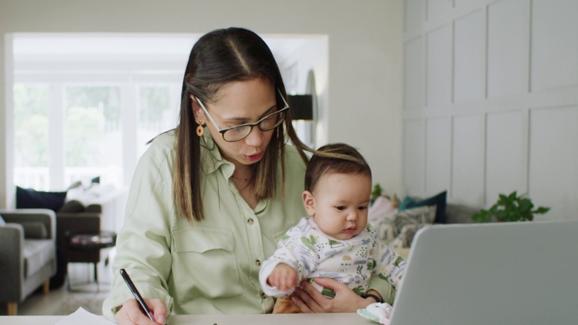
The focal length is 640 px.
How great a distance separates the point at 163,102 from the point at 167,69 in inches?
21.8

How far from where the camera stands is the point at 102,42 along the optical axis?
9.00 meters

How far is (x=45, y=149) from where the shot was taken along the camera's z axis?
10.1 m

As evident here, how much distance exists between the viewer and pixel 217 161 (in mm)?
1518

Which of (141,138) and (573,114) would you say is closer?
(573,114)

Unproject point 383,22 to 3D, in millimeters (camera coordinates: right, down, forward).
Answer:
(793, -1179, 5521)

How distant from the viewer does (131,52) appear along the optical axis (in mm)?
9813

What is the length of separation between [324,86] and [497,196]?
218 cm

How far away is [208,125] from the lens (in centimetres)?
143

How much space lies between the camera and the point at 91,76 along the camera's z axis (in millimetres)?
10185

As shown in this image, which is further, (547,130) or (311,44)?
(311,44)

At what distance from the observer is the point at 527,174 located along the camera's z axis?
3.50 m

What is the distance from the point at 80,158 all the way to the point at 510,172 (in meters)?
8.09

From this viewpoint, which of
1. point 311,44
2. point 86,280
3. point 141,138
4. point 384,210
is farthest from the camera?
point 141,138

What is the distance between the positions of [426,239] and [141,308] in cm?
54

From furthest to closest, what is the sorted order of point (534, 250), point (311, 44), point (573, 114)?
point (311, 44), point (573, 114), point (534, 250)

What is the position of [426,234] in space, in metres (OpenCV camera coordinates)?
(0.15, 0.08, 0.71)

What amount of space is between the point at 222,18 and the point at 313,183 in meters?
4.03

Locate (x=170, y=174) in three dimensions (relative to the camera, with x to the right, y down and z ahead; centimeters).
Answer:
(-27, 3, 145)

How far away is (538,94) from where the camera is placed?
338 centimetres

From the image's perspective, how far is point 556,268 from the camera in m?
0.84

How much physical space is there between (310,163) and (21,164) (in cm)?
963

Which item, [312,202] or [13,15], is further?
[13,15]
